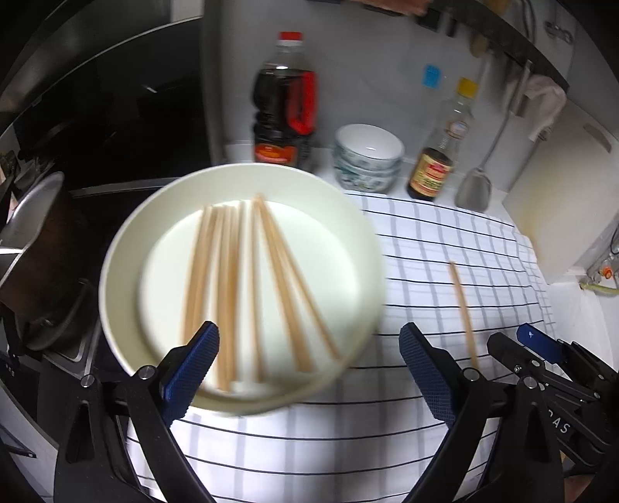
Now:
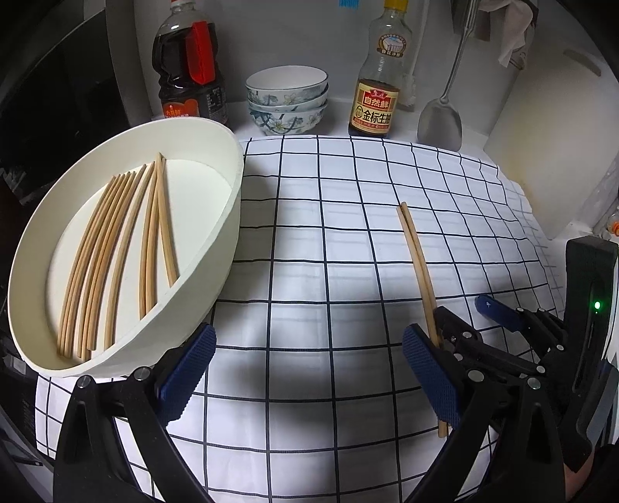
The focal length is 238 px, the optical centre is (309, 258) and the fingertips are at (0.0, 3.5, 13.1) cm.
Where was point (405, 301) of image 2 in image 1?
[454, 333]
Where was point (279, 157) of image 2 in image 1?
[364, 214]
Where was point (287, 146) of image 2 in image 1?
[369, 205]
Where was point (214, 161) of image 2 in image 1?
[322, 216]
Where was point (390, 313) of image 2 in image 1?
[446, 341]
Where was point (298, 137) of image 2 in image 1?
[375, 196]
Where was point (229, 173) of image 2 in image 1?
[340, 231]
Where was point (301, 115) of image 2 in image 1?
[382, 179]
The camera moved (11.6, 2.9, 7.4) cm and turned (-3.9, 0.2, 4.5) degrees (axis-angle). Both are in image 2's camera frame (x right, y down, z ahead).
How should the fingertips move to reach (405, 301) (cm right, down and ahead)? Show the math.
Same point in image 1: (454, 333)
Lens distortion: too large to triangulate
Estimated depth ≈ 19.7 cm
Right of the camera ≈ 8.5 cm
Down from the camera ≈ 3.8 cm
From the fingertips = (right, down, depth) − fingertips = (8.5, 3.8, 19.7) − (0.0, 3.5, 13.1) = (8.5, 0.3, 6.6) cm
Would closing now pinch that exact spot? no
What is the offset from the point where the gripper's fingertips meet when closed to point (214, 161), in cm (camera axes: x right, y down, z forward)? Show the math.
Same point in image 1: (322, 216)
Lens distortion: too large to triangulate
Estimated depth ≈ 22.9 cm
Right of the camera ≈ -10.3 cm
Down from the camera ≈ -10.6 cm
From the fingertips = (right, down, depth) − fingertips = (-10.3, -10.6, 22.9) − (0.0, 3.5, 13.1) = (-10.3, -14.1, 9.8) cm
Would closing now pinch that exact spot? no
